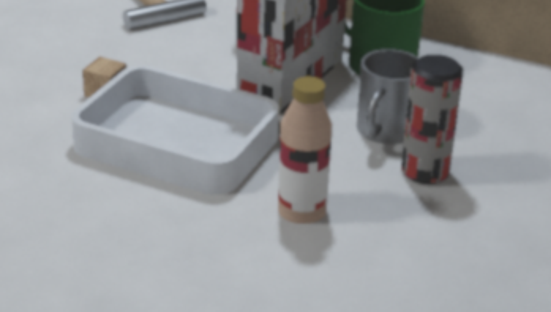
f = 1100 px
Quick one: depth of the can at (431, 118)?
1.1 metres
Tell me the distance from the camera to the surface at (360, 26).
1.3 metres
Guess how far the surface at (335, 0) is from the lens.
1.3 metres
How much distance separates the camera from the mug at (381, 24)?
1.3 metres
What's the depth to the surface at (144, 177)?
1.2 metres
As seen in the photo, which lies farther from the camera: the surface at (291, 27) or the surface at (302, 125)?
The surface at (291, 27)
